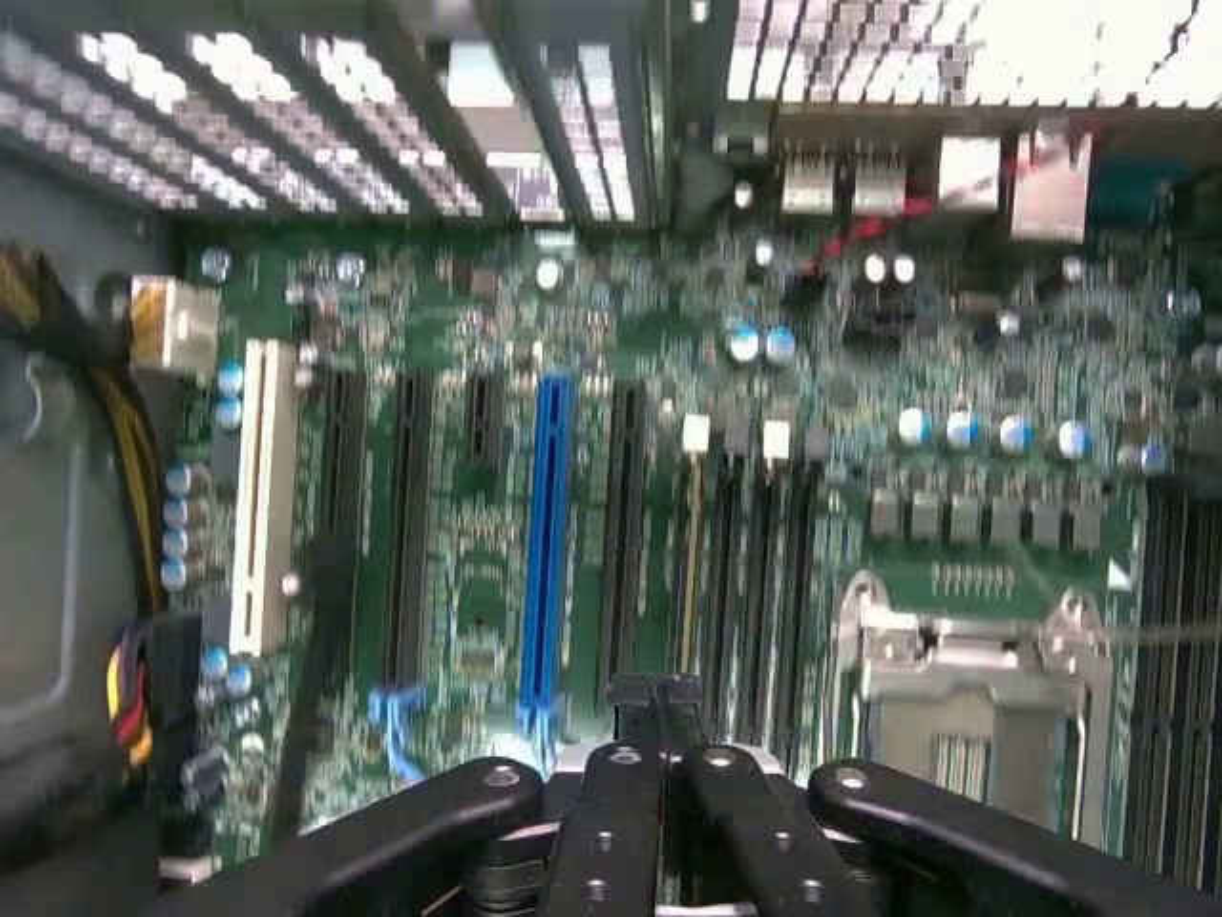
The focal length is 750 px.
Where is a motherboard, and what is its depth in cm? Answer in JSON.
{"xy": [573, 383], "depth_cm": 21.4}
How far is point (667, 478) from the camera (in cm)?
21.1
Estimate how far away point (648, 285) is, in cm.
21.3
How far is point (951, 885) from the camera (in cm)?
8.9
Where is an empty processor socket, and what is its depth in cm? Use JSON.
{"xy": [974, 688], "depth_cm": 20.2}
